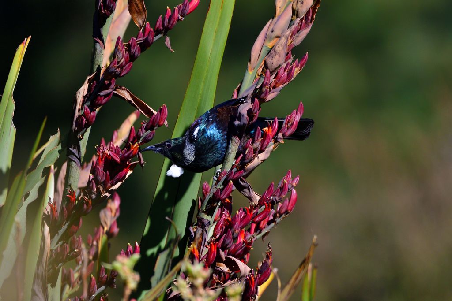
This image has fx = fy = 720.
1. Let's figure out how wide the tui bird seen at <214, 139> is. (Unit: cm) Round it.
9 centimeters.
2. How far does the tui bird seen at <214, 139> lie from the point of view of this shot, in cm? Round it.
124 centimeters.
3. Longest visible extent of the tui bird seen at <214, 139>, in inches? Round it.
11 inches.
